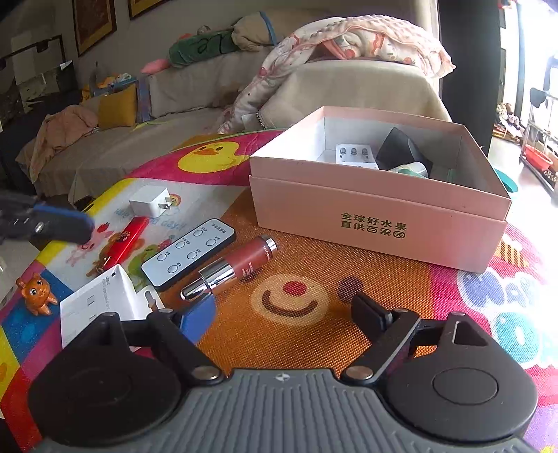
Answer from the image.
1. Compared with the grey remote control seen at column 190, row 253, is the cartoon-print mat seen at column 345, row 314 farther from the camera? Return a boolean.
false
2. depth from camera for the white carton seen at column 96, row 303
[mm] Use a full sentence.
The white carton seen at column 96, row 303 is at a depth of 142 mm.
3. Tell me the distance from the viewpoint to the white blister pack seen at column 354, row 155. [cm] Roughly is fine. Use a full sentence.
The z-distance from the camera to the white blister pack seen at column 354, row 155 is 32 cm.
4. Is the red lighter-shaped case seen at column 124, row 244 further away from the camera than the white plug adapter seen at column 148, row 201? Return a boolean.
false
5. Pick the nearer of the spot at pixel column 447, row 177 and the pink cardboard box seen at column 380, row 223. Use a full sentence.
Of the spot at pixel column 447, row 177 and the pink cardboard box seen at column 380, row 223, nearest the camera position is the pink cardboard box seen at column 380, row 223.
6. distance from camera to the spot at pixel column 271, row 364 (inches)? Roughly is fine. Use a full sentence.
The spot at pixel column 271, row 364 appears at a camera distance of 5 in.
